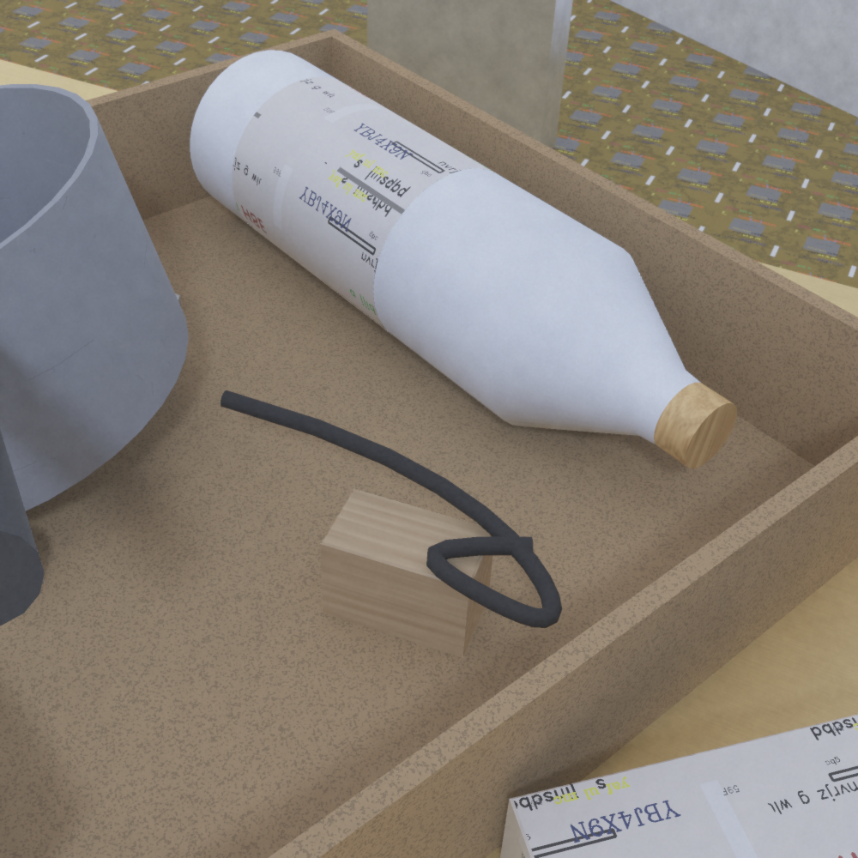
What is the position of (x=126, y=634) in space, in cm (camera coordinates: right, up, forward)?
(-11.0, -7.5, 40.9)

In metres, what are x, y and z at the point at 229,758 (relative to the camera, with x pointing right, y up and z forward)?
(-0.066, -0.109, 0.373)

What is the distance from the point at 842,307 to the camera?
585 mm

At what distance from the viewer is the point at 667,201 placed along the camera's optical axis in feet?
8.15

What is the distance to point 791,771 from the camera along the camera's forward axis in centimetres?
33.5

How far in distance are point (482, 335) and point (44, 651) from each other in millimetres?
204

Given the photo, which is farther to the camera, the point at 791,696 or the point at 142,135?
the point at 142,135

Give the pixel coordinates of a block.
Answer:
[397,574]

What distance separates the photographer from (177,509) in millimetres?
457

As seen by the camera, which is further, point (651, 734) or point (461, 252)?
point (461, 252)

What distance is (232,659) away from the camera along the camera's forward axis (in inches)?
15.86

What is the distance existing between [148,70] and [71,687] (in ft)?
9.05

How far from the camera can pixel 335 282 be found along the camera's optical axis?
1.733ft

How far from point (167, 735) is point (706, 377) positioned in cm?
28.7

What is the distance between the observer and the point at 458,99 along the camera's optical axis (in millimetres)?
582

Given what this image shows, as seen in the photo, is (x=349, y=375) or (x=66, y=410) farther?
(x=349, y=375)

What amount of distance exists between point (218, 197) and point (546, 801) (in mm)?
381

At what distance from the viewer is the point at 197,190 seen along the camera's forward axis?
0.63 meters
